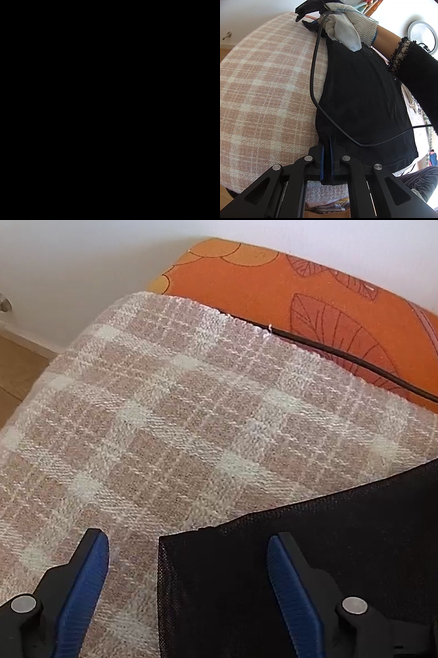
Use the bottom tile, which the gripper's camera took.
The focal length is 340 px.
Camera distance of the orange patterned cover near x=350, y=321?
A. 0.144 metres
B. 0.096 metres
A.
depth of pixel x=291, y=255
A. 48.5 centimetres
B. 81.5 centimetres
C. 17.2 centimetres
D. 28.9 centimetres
C.
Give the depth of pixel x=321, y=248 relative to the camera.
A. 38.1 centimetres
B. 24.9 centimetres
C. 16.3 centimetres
C.
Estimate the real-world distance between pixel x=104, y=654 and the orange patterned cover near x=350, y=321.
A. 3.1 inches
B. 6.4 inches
B.
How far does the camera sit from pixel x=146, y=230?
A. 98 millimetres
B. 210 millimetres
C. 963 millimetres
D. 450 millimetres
B.
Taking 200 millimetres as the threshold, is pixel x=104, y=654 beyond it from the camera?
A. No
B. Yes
A.
